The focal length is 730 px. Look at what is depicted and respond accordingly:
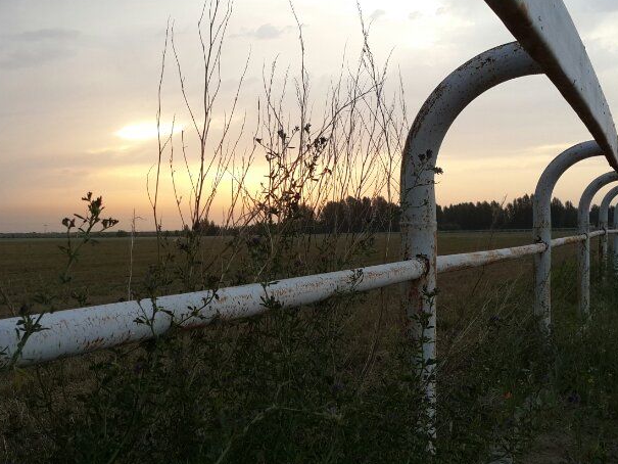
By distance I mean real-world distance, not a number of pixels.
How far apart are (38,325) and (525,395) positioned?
299cm

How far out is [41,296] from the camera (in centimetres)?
126

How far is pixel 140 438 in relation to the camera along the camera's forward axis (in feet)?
4.81

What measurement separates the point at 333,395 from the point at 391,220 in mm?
1624

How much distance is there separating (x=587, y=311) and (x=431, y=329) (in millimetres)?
4073

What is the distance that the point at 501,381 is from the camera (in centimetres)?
334

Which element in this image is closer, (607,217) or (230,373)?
(230,373)

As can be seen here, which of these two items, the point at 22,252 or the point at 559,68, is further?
the point at 22,252

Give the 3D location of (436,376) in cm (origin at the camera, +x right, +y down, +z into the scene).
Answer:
(45, 51, 255)

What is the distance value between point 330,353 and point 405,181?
697 mm

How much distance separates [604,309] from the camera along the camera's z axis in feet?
21.6

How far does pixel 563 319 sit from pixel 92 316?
5.62 metres

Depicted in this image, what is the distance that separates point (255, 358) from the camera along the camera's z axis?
6.32ft

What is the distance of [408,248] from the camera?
103 inches

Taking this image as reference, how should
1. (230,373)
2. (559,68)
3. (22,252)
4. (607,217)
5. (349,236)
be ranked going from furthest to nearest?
(22,252), (607,217), (349,236), (559,68), (230,373)

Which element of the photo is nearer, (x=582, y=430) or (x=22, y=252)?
(x=582, y=430)

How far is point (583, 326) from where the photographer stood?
5.21 metres

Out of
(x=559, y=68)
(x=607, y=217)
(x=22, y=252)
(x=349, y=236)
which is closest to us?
(x=559, y=68)

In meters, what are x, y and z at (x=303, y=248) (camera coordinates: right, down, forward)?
(-0.02, 0.08, 3.24)

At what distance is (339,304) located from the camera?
8.12 ft

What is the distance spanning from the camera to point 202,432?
61.7 inches

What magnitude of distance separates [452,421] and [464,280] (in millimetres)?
7790

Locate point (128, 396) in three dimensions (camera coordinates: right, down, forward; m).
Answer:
(-0.35, 0.32, 1.41)
